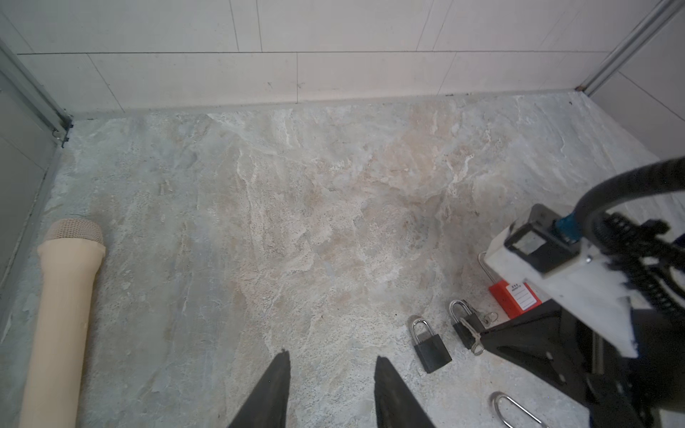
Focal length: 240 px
The arm sets a ruler down so it separates the padlocks at (432, 350) from the beige cylinder at (62, 303). Which side of the ruler is the padlocks at (432, 350) on in the image, right or left?
[1] left
[2] right

2

If you traced a finger across the picture starting from its left side, would it hit the beige cylinder at (62, 303) after the padlocks at (432, 350)?
[1] no
[2] yes

1

